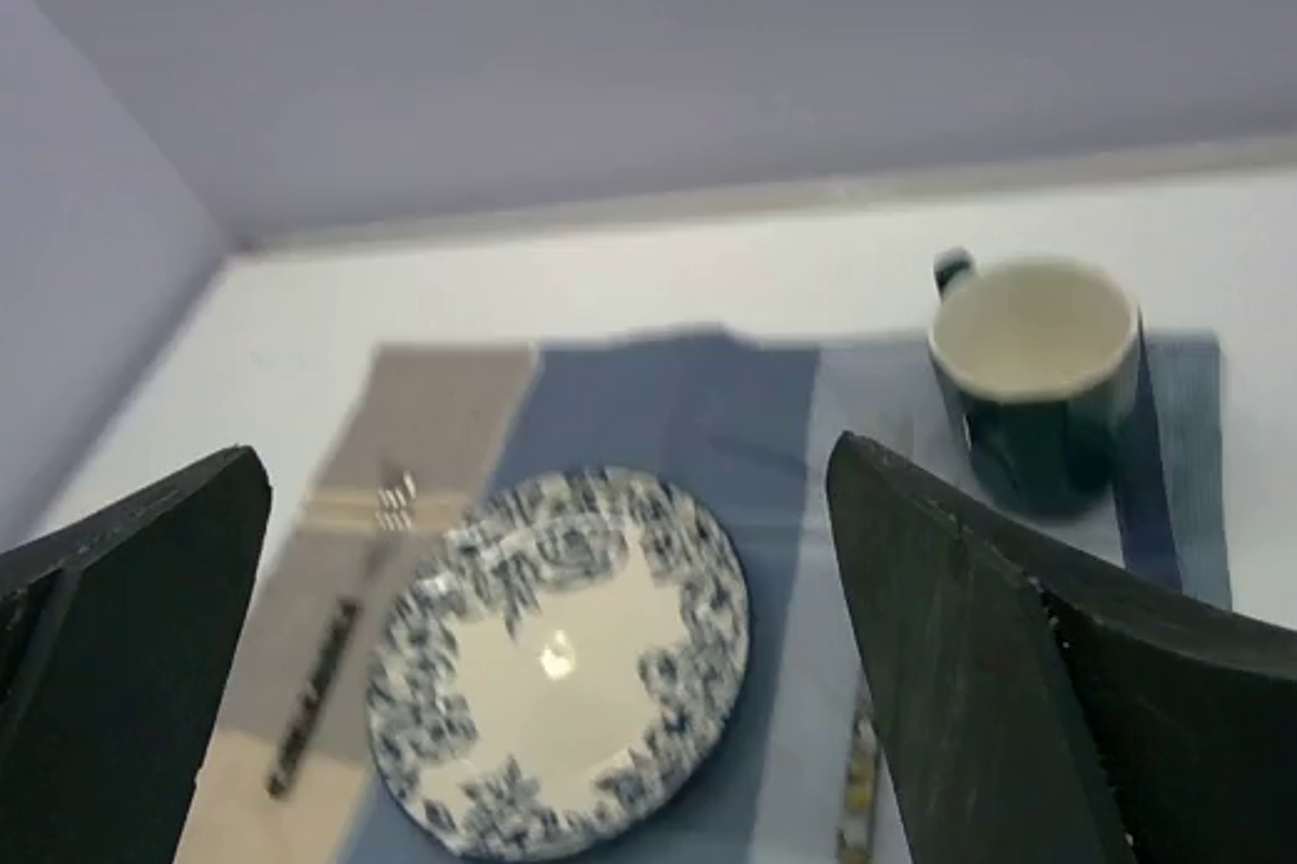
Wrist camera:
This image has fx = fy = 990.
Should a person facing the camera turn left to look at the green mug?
yes
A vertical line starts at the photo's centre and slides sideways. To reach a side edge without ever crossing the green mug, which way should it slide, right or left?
left
